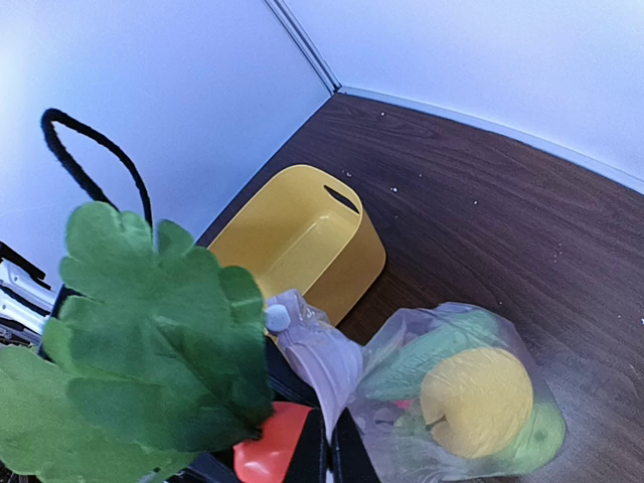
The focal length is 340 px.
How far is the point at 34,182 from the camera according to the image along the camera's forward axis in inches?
20.59

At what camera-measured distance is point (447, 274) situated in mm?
424

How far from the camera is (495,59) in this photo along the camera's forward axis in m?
0.41

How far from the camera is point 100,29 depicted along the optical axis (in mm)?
483

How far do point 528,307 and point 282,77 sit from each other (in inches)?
28.84

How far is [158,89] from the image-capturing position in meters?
0.62

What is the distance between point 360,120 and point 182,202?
454 millimetres

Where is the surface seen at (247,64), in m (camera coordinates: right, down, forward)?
(-0.186, -0.407, 0.711)

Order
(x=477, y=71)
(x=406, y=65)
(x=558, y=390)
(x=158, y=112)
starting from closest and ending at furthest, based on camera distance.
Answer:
(x=558, y=390) → (x=477, y=71) → (x=406, y=65) → (x=158, y=112)

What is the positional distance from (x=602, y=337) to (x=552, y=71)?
334 mm

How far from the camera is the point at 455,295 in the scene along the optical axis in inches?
15.92

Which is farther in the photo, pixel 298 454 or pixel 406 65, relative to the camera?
pixel 406 65

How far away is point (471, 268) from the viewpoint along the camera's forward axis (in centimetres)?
41.1

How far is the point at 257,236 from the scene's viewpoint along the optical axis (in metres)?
0.55

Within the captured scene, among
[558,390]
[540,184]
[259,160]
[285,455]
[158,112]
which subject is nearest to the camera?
[285,455]

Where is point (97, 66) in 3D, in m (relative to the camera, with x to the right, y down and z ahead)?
(-0.461, -0.346, 0.516)

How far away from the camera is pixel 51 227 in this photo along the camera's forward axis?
22.94 inches

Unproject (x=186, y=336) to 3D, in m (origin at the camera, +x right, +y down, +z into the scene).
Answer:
(-0.039, 0.027, 0.088)

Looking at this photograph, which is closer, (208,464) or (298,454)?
(298,454)

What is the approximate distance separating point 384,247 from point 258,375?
414 mm

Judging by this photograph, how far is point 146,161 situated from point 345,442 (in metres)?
0.76

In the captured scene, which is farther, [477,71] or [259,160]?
[259,160]

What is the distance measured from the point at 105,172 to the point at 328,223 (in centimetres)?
49.7
